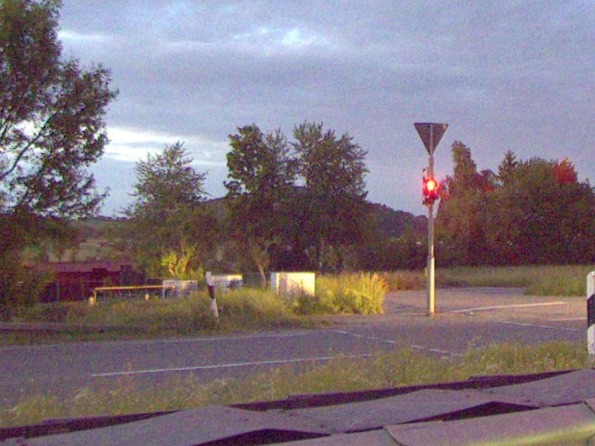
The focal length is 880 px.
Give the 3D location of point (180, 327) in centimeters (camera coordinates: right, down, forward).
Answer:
(-207, 177, 1560)

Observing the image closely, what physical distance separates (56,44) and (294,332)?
6.73m

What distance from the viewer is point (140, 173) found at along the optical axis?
248ft

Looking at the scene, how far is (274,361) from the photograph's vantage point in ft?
37.2

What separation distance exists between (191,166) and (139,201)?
615cm

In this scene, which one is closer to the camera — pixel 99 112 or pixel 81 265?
pixel 99 112

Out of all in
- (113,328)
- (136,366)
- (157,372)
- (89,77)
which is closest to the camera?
(157,372)

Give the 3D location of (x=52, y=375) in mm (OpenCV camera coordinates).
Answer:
(-2882, 1723, 10418)

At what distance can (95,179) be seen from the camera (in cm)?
1921

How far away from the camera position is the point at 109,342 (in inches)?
560

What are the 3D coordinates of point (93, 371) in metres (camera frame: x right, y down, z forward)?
(-2.48, 1.74, 10.71)

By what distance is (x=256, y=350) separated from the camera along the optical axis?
41.9 ft

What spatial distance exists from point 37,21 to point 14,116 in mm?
2481

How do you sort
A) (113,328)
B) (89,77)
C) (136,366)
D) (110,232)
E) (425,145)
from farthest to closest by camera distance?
(110,232)
(425,145)
(89,77)
(113,328)
(136,366)

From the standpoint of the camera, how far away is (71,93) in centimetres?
1774

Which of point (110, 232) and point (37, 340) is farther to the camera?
point (110, 232)

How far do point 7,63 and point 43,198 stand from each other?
3.57 m

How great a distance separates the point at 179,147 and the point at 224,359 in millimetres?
65654

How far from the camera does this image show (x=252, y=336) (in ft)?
49.7

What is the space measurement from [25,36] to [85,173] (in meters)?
3.37

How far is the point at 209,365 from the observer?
11.0 metres

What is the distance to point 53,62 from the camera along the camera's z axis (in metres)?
17.8
